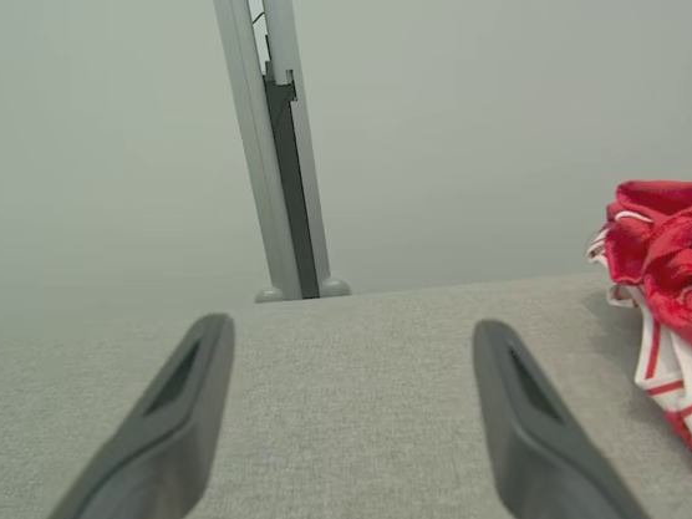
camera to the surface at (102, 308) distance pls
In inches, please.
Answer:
Close to 31.8 in.
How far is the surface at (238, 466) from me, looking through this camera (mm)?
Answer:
280 mm or so.
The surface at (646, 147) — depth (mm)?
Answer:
Estimated at 703 mm.
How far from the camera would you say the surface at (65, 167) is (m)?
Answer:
Close to 0.741 m.
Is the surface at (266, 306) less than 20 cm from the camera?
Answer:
no
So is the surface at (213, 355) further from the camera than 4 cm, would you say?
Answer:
yes
